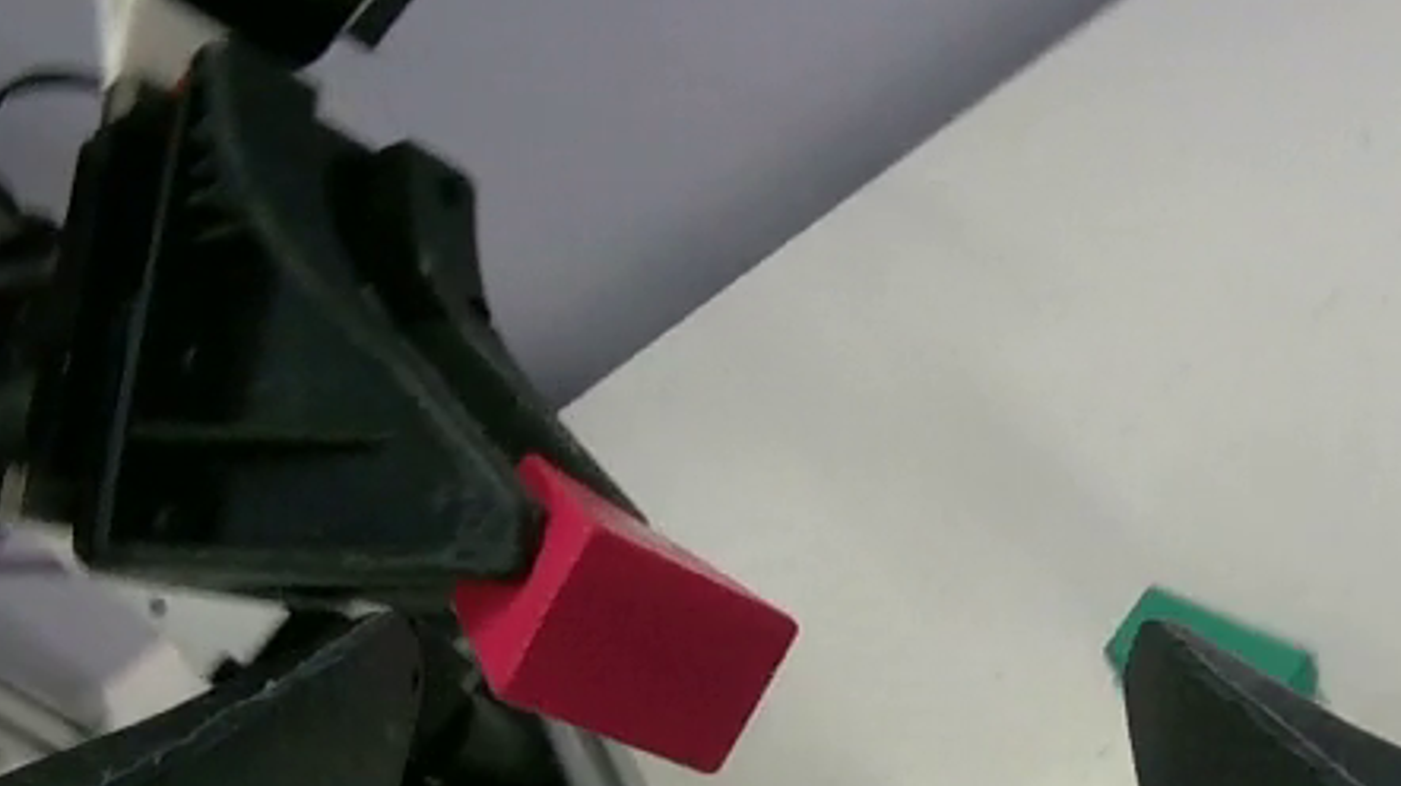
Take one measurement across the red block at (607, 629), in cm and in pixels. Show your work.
True size: about 4.3 cm
Opposite edges: (521, 577), (749, 714)
Size in the image = sqrt((749 - 521)^2 + (714 - 577)^2) = 266 px
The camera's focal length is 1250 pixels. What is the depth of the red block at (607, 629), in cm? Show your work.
Depth = focal length * true size / size in the image = 1250 * 4.3 / 266 = 20.2 cm
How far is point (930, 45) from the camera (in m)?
0.813
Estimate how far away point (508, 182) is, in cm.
73.9
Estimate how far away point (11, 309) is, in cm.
26.0
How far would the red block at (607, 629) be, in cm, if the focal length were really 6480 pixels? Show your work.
Depth = focal length * true size / size in the image = 6480 * 4.3 / 266 = 104.8 cm
